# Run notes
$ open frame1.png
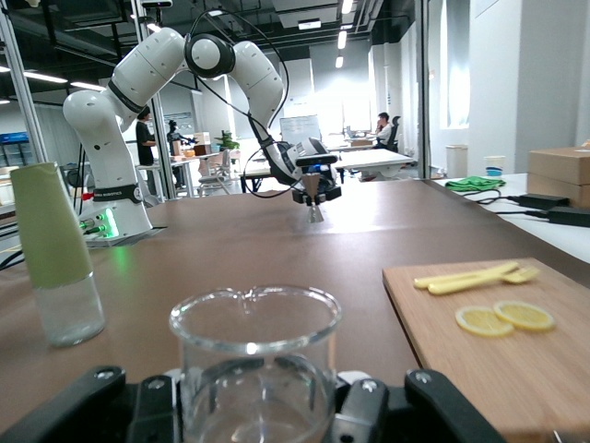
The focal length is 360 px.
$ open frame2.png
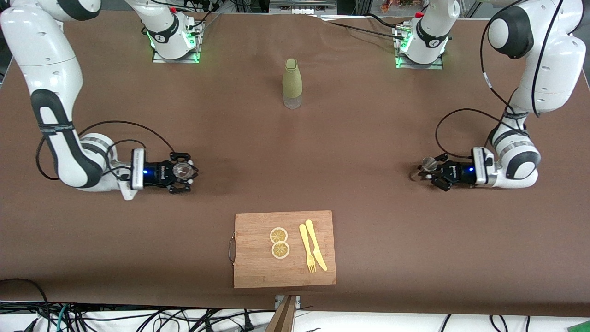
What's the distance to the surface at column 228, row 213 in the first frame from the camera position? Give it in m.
1.221
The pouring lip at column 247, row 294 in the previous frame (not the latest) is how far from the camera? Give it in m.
0.156
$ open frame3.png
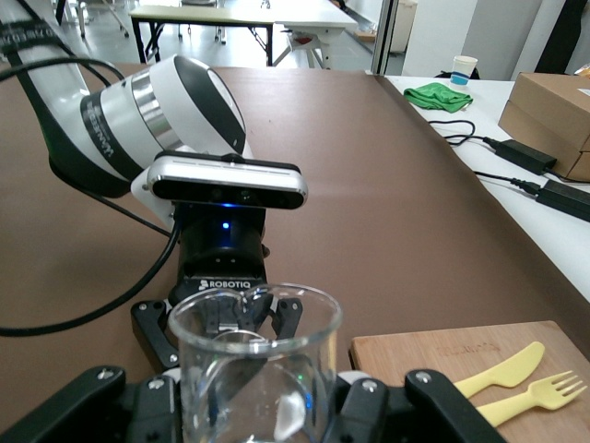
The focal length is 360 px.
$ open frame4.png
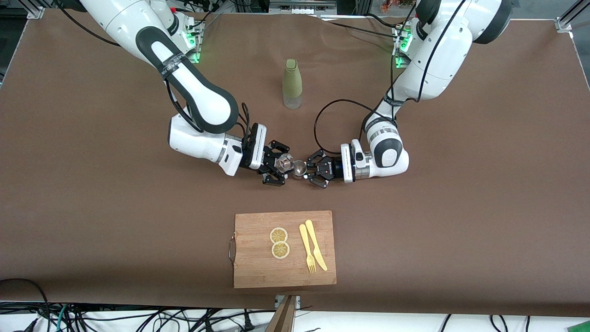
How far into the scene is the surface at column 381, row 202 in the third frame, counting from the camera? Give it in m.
0.603
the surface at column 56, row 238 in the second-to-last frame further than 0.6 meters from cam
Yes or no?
no
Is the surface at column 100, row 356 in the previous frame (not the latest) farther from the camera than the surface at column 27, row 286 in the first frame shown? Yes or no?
no
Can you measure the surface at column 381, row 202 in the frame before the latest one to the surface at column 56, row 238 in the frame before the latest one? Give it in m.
0.487
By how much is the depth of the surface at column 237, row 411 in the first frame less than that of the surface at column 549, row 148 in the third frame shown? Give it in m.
0.655
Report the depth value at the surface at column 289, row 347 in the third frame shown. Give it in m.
0.107
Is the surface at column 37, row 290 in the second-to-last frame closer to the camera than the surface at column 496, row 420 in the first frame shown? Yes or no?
no
